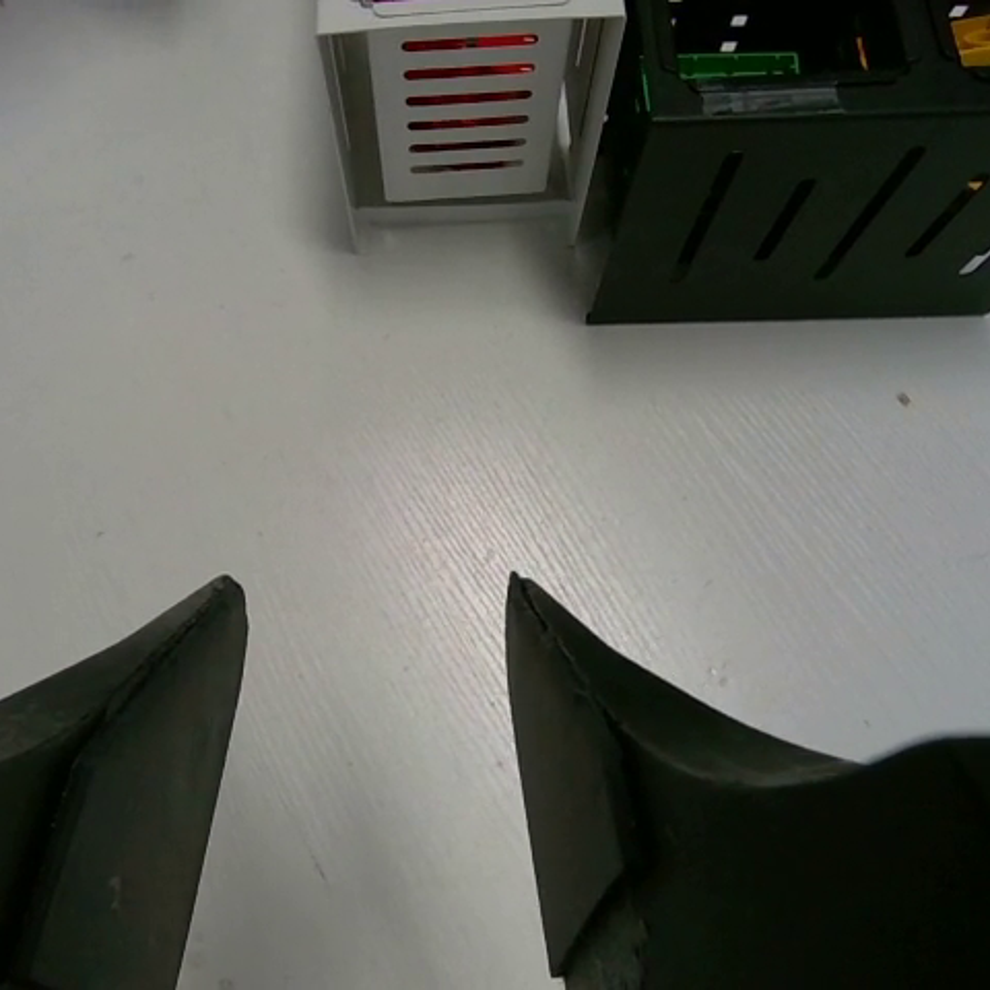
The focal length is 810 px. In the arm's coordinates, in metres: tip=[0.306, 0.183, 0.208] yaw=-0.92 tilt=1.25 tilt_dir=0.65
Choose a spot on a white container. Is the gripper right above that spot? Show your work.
White container: pixel (465, 102)
Going straight down, the gripper lands at: (400, 715)
Error right in the picture: about 0.027 m
Error up in the picture: about 0.228 m
Picture right, in the arm's axes = (cos(yaw), sin(yaw)) = (cos(-0.92), sin(-0.92)) = (0.606, -0.796)
Picture up, in the arm's axes = (-sin(yaw), cos(yaw)) = (0.796, 0.606)
Move = error right * picture right + error up * picture up = 0.027 * (0.606, -0.796) + 0.228 * (0.796, 0.606) = (0.198, 0.117) m
New position = tip + move = (0.306, 0.183) + (0.198, 0.117) = (0.504, 0.300) m
Distance to move = sqrt(0.198^2 + 0.117^2) = 0.230 m
Lined up (within 0.02 m)? 0.230 >= 0.02, so no
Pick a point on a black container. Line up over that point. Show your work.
Black container: pixel (883, 180)
Going straight down, the gripper lands at: (400, 715)
Error right in the picture: about 0.175 m
Error up in the picture: about 0.174 m
Picture right, in the arm's axes = (cos(yaw), sin(yaw)) = (cos(-0.92), sin(-0.92)) = (0.606, -0.796)
Picture up, in the arm's axes = (-sin(yaw), cos(yaw)) = (0.796, 0.606)
Move = error right * picture right + error up * picture up = 0.175 * (0.606, -0.796) + 0.174 * (0.796, 0.606) = (0.245, -0.034) m
New position = tip + move = (0.306, 0.183) + (0.245, -0.034) = (0.551, 0.149) m
Distance to move = sqrt(0.245^2 + (-0.034)^2) = 0.247 m
Lined up already (within 0.02 m)? 0.247 >= 0.02, so no
